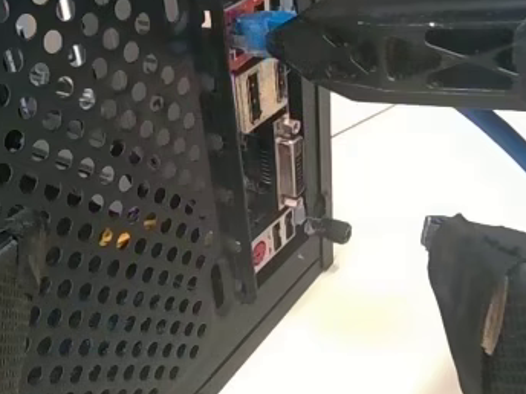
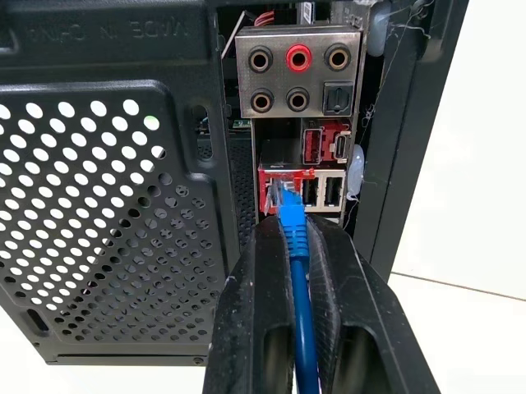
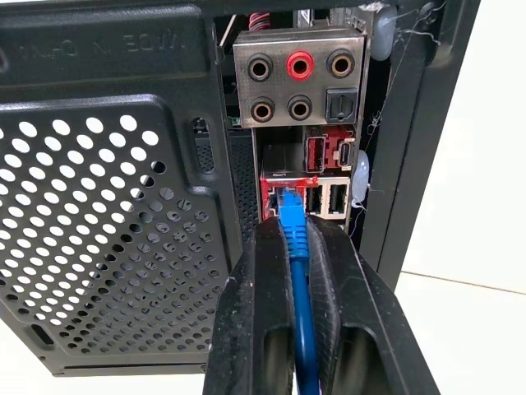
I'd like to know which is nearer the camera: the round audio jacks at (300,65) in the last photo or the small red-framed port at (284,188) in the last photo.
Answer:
The round audio jacks
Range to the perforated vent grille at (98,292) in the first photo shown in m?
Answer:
Roughly 0.156m
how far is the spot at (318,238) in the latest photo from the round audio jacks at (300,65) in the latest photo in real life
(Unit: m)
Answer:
Roughly 0.053m
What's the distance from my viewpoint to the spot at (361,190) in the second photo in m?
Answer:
Roughly 0.120m
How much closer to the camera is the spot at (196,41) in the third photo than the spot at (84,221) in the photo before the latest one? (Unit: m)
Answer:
0.044m
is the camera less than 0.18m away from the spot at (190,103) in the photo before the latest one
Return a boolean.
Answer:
True
